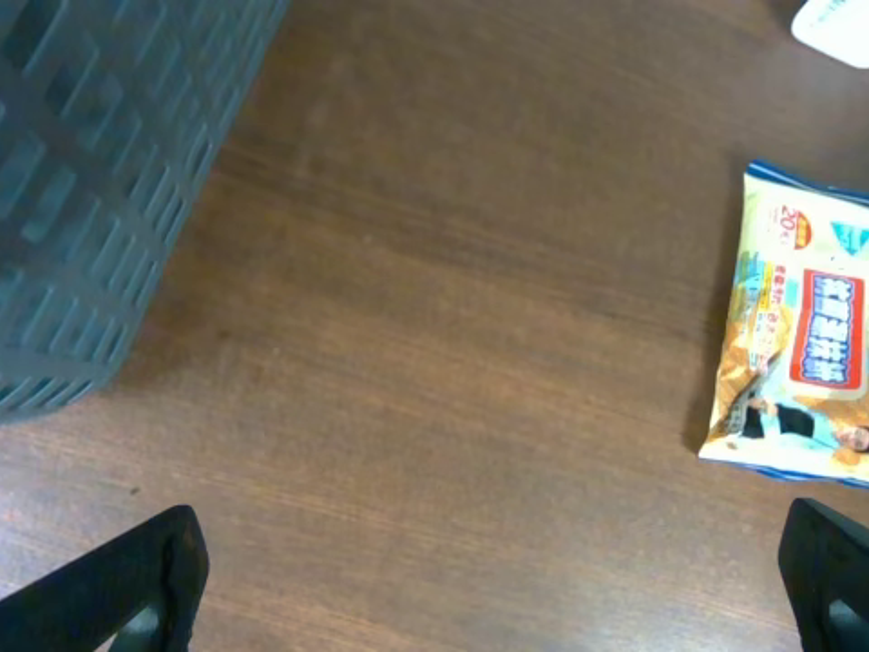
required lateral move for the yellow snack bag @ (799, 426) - right
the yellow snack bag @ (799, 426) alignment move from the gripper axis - 0.198 meters to the right and 0.154 meters down
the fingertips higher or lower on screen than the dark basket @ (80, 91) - lower
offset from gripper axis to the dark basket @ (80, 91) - 0.132 meters to the left and 0.058 meters up
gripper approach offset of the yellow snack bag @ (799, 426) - 0.244 meters
